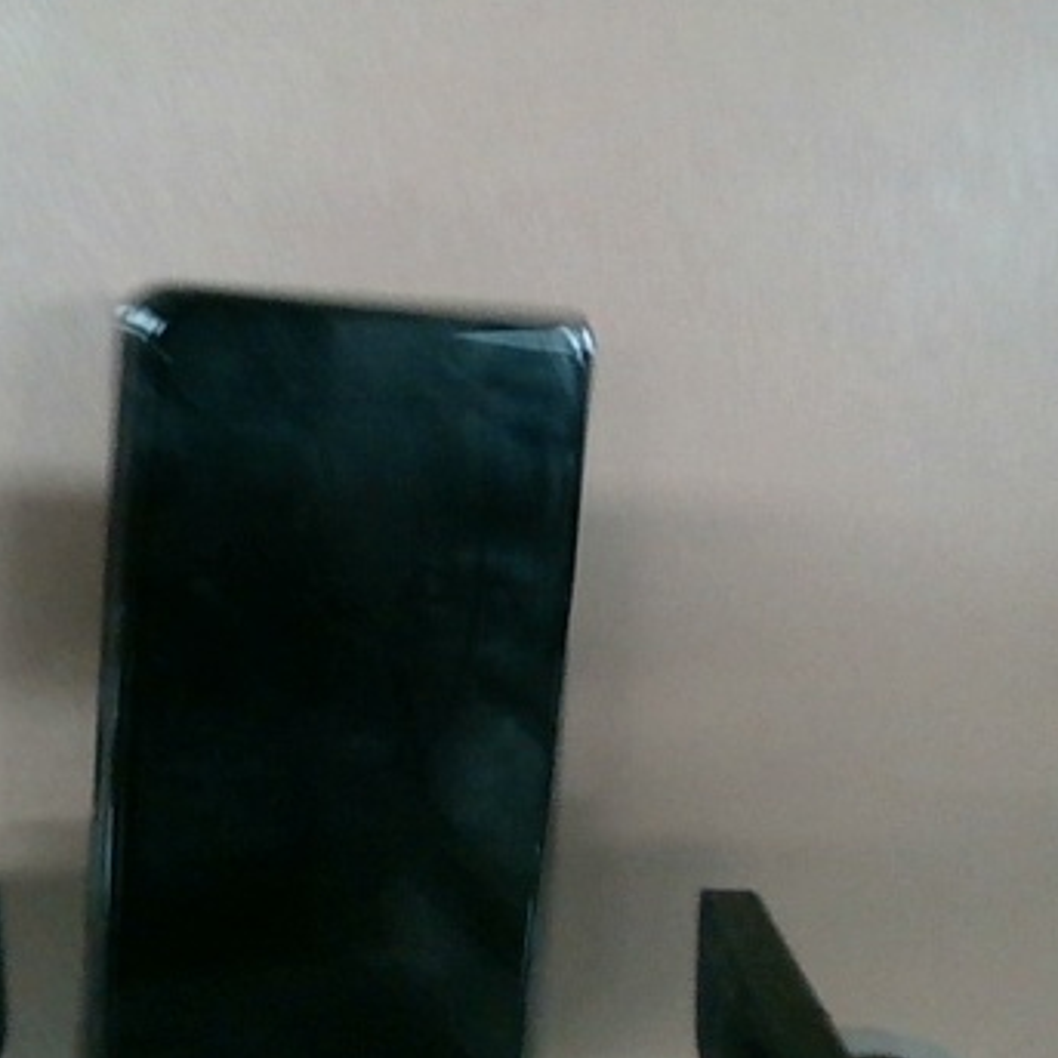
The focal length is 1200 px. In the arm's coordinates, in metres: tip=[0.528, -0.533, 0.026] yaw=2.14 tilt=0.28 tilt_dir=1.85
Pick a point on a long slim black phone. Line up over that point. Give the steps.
Long slim black phone: pixel (343, 701)
Going straight down, the gripper lands at: (351, 918)
Error right in the picture ≈ -0.002 m
Error up in the picture ≈ 0.036 m
Picture right, in the arm's axes = (cos(yaw), sin(yaw)) = (cos(2.14), sin(2.14)) = (-0.539, 0.842)
Picture up, in the arm's axes = (-sin(yaw), cos(yaw)) = (-0.842, -0.539)
Move = error right × picture right + error up × picture up = -0.002 × (-0.539, 0.842) + 0.036 × (-0.842, -0.539) = (-0.029, -0.021) m
Goal = tip + move = (0.528, -0.533) + (-0.029, -0.021) = (0.499, -0.554) m
Length of the move = √((-0.029)² + (-0.021)²) = 0.036 m
Already lined up (within 0.02 m)? 0.036 ≥ 0.02, so no
